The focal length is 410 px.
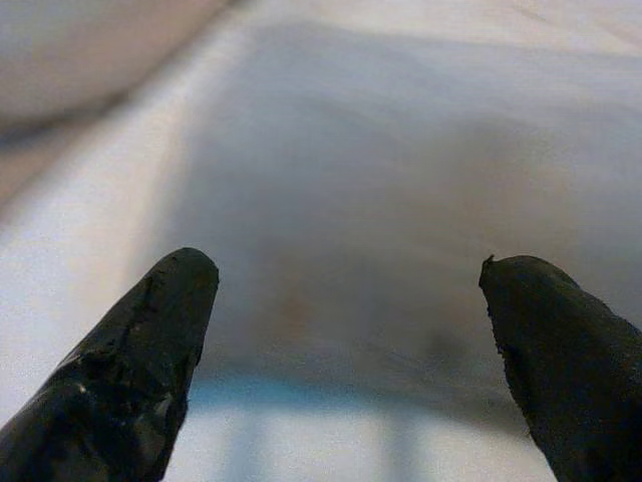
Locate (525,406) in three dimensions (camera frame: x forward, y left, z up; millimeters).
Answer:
(82, -41, -33)

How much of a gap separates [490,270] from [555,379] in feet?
0.101

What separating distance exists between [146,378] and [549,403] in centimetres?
7.0

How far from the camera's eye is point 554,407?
7.3 centimetres

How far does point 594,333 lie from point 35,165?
40.5cm

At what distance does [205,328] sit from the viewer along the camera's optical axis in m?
0.088

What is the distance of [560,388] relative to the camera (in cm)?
7.2

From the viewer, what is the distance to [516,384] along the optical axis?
84 millimetres

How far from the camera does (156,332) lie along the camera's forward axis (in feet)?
0.230

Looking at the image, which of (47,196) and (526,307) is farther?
(47,196)

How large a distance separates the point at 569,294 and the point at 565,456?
2.8 cm

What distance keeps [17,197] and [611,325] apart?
0.388m

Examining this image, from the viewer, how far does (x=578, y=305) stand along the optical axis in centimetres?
7.4

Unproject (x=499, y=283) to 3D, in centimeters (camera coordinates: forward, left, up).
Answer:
(9.3, -4.1, -1.0)

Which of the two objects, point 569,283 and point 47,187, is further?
point 47,187

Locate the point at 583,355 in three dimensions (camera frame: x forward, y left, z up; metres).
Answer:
(0.068, -0.044, -0.019)

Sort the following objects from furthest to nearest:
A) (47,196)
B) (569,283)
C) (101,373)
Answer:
(47,196) > (569,283) > (101,373)

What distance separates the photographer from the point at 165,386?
0.067m

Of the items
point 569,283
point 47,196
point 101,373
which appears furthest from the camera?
point 47,196

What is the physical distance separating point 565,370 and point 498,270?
0.028m

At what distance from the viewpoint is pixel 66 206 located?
31.7 centimetres

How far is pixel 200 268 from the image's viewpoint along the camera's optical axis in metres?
0.093

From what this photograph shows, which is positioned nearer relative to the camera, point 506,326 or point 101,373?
point 101,373
